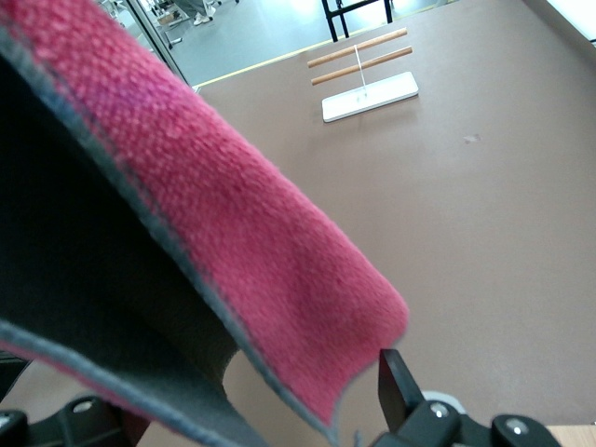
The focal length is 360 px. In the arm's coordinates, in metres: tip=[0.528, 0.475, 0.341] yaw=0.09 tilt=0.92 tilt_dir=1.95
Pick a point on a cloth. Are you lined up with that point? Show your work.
Cloth: pixel (108, 303)
Where the gripper would land if it went straight down: (276, 356)
Gap right in the image ≈ -0.038 m
Gap up in the image ≈ -0.001 m
Image right, in the arm's axes = (cos(yaw), sin(yaw)) = (cos(0.09), sin(0.09)) = (0.996, 0.090)
Image up, in the arm's axes = (-sin(yaw), cos(yaw)) = (-0.090, 0.996)
Move = gap right × image right + gap up × image up = -0.038 × (0.996, 0.090) + (-0.001) × (-0.090, 0.996) = (-0.038, -0.004) m
New position = tip + move = (0.528, 0.475) + (-0.038, -0.004) = (0.490, 0.471) m
Length of the move = √((-0.038)² + (-0.004)²) = 0.038 m
Lined up (within 0.02 m)? 0.038 ≥ 0.02, so no
